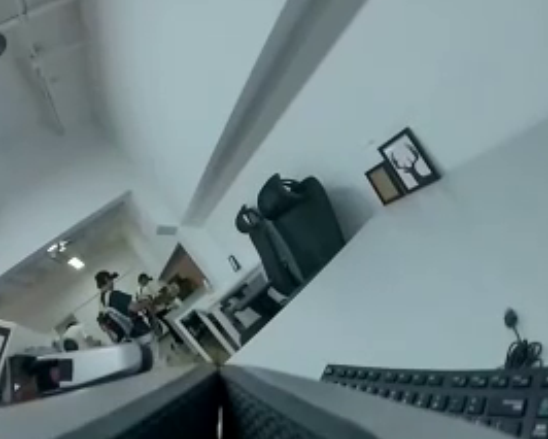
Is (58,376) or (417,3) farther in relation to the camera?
(417,3)

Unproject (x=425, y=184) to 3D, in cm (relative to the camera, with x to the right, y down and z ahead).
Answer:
(51.3, -11.6, 101.0)

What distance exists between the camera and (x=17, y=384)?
20.7cm

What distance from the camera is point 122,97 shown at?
6.757ft

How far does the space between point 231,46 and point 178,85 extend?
0.526 metres

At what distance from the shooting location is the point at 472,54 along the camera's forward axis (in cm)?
68.6

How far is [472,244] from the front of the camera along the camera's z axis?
499 millimetres

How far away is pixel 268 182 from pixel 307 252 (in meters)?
0.383

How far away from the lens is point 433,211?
76.9 centimetres

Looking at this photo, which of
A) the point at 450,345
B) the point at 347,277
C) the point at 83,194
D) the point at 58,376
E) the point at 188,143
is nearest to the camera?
the point at 58,376

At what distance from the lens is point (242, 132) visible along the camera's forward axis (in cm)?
156.1

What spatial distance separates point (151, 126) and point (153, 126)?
42 mm

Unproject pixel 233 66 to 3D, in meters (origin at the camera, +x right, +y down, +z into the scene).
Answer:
(-0.146, -0.589, 1.116)

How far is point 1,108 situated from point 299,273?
9.061 ft

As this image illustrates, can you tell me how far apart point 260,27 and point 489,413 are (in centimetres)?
107.8

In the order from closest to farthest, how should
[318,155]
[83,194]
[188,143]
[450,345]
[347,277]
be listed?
1. [450,345]
2. [347,277]
3. [318,155]
4. [188,143]
5. [83,194]

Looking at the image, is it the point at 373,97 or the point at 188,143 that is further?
the point at 188,143

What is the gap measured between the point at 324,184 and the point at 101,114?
7.987 ft

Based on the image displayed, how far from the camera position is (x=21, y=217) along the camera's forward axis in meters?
2.325

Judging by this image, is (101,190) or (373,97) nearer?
(373,97)

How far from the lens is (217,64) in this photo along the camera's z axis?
1.167 m

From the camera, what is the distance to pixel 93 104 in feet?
8.710

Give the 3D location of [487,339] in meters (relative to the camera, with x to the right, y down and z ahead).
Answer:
(0.243, 0.134, 0.311)
